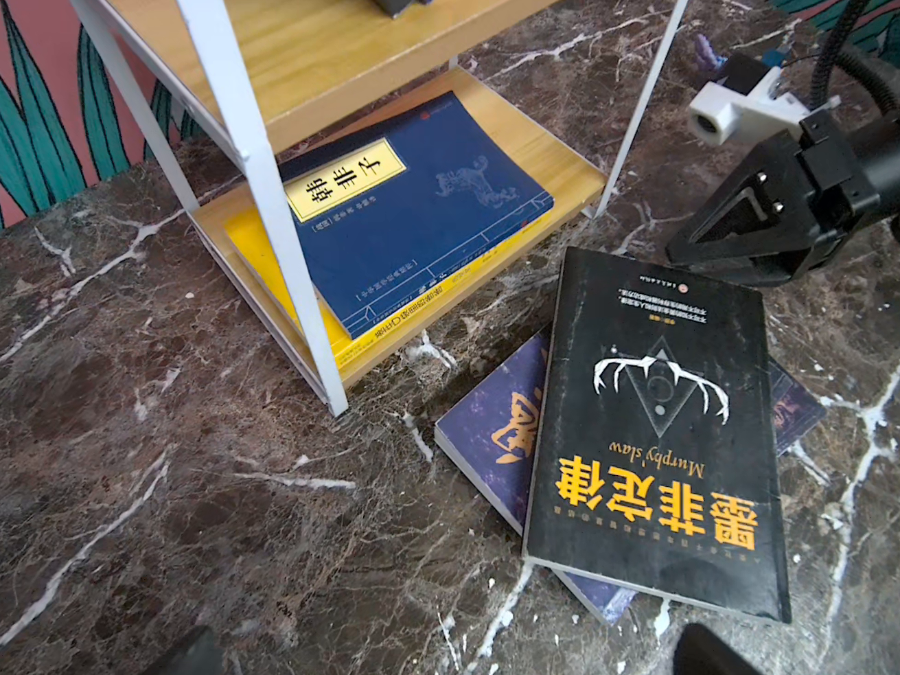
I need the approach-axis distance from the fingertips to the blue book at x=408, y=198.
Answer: About 0.304 meters
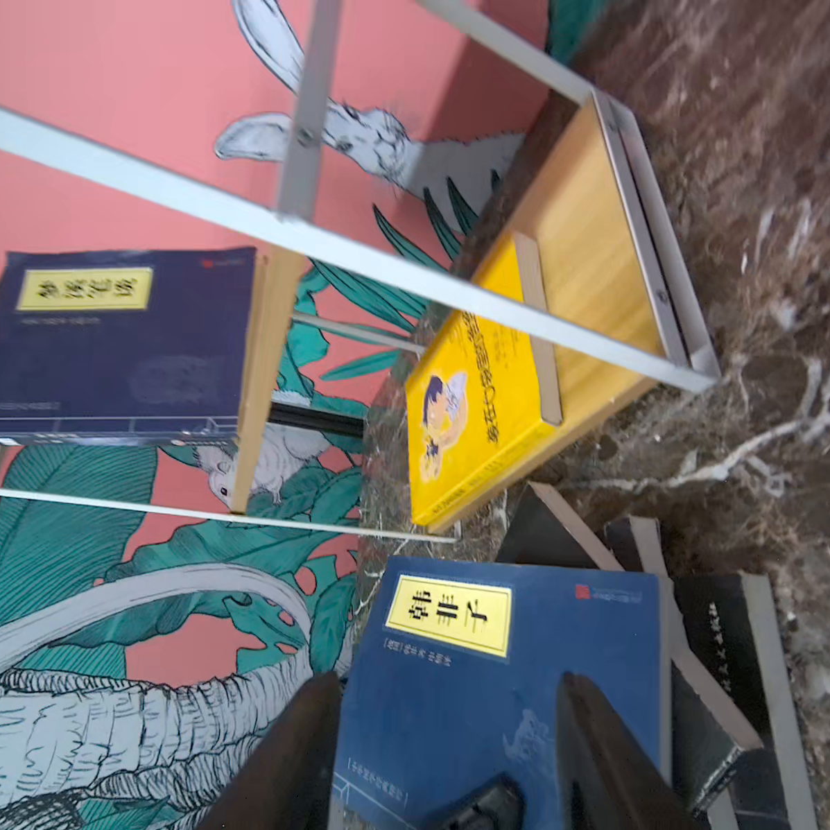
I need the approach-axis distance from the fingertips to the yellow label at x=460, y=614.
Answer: About 0.124 meters
